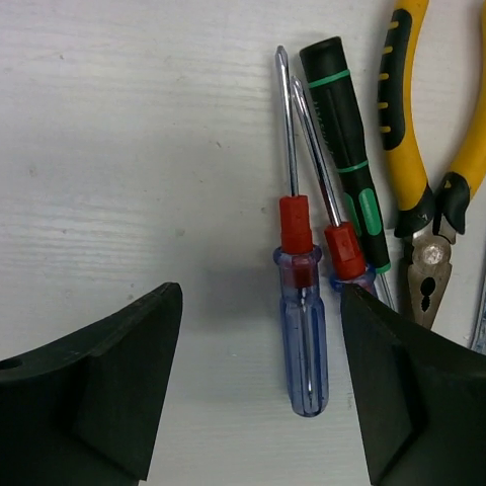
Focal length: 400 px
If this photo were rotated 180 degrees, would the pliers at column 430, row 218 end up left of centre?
yes
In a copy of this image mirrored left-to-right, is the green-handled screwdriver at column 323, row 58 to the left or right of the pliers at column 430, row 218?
right
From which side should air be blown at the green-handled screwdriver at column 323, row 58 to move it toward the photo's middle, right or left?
right
